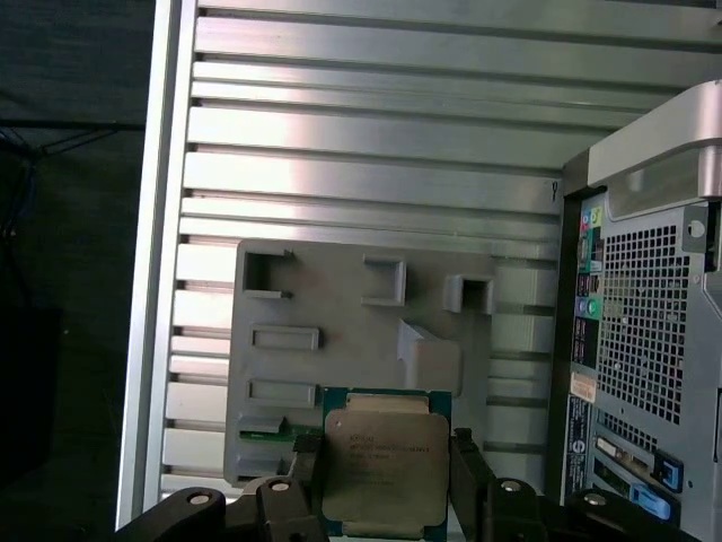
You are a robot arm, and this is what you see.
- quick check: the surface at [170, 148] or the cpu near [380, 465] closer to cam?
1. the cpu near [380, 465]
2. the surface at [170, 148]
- 1
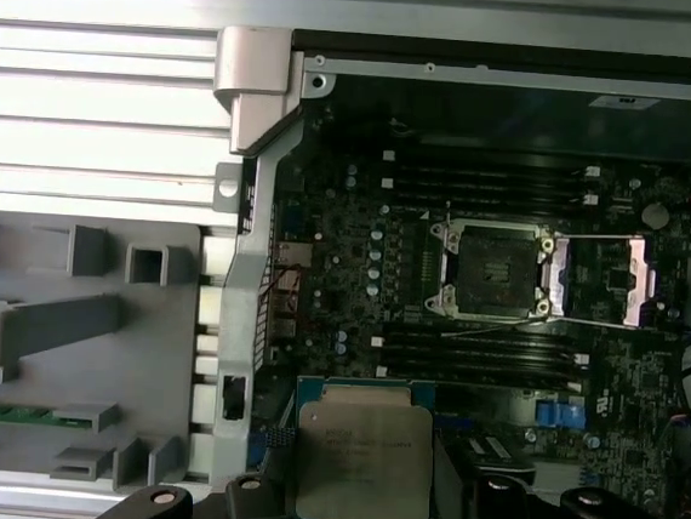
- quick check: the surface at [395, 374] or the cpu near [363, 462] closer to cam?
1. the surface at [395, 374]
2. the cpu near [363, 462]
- 2
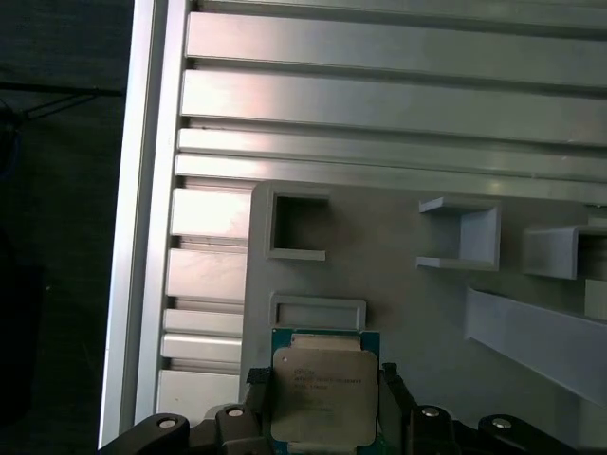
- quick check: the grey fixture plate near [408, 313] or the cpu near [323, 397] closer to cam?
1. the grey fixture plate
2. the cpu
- 2
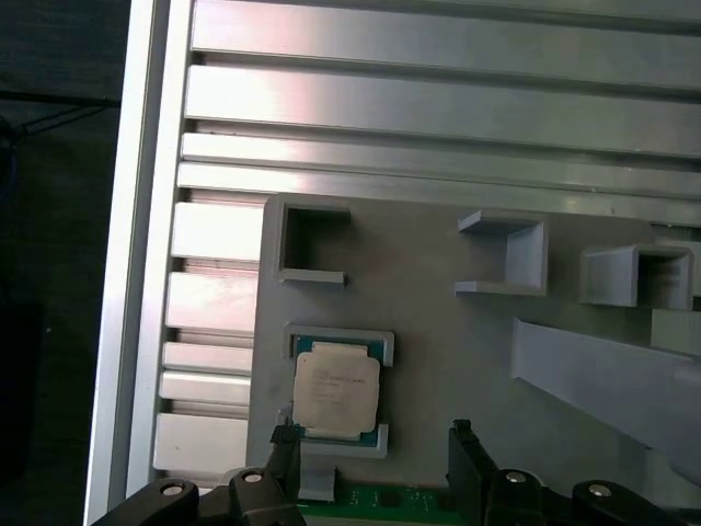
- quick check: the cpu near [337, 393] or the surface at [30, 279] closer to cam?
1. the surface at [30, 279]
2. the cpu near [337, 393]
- 2
